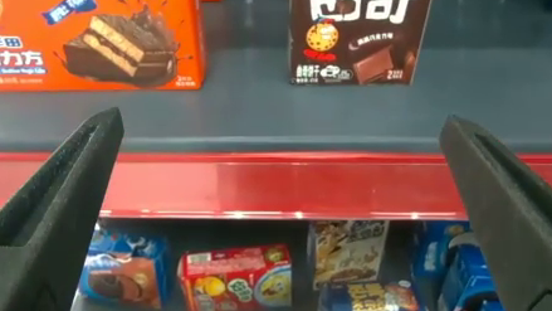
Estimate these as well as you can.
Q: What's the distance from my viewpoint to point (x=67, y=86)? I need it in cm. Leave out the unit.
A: 28.9
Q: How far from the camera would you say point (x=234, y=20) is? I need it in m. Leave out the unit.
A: 0.392
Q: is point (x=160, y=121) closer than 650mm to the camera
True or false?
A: True.
